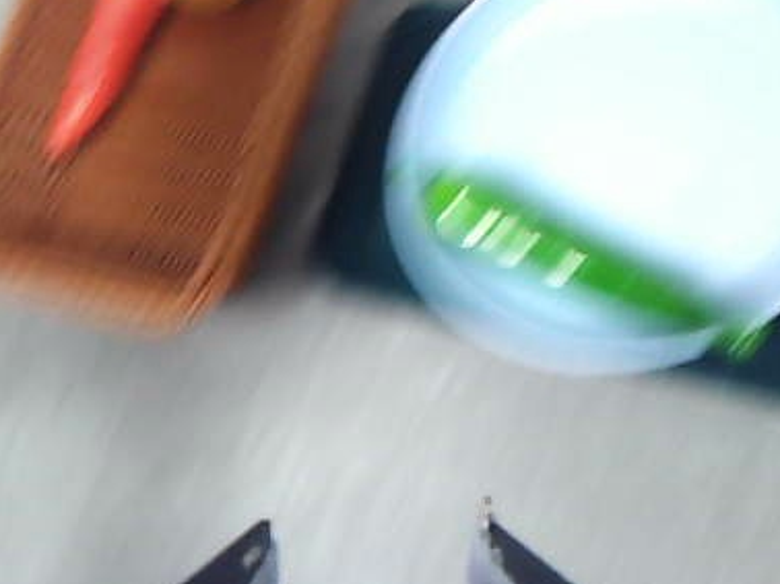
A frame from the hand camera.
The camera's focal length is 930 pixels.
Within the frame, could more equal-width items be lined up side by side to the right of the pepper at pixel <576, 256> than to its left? no
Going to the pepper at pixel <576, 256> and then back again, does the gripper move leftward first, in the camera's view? no
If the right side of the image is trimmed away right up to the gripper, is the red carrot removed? no
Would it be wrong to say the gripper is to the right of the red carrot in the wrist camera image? no
